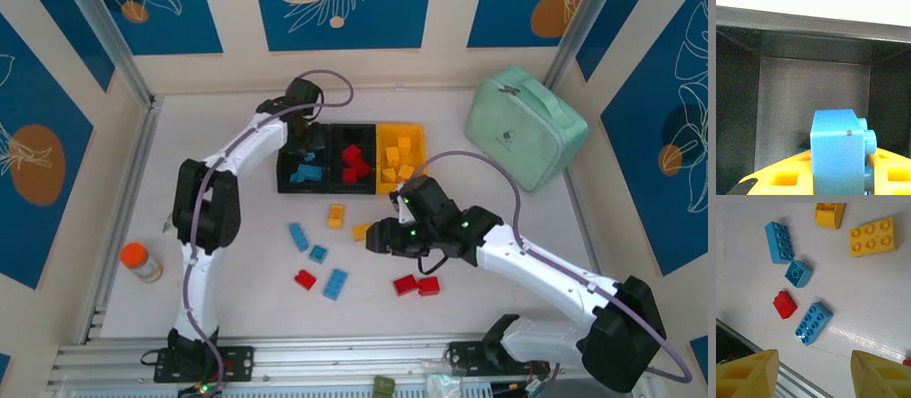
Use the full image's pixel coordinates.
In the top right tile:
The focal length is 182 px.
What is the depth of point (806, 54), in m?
0.136
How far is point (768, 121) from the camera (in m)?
0.157
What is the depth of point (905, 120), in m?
0.101
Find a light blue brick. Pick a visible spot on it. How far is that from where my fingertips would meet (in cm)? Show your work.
Where the fingertips would meet: pixel (843, 158), depth ≈ 9.4 cm
Light blue brick: pixel (836, 150), depth ≈ 6.8 cm
Forward = object depth - fingertip depth = 6.8 - 9.4 = -2.6 cm
Right of the fingertips ≈ -0.3 cm
Down from the fingertips ≈ -1.2 cm
Straight-line distance = sqrt(forward^2 + right^2 + down^2) = sqrt((-2.6)^2 + (-0.3)^2 + (-1.2)^2) = 2.9 cm
